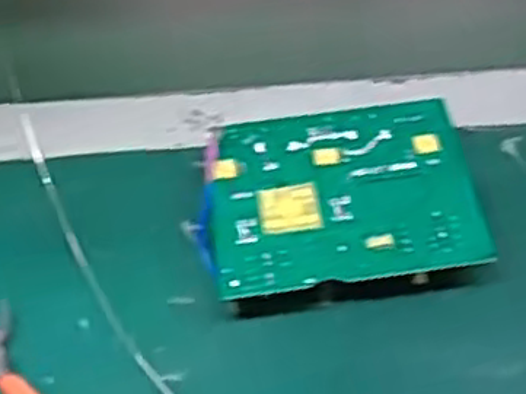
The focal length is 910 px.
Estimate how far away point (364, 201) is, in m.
0.461
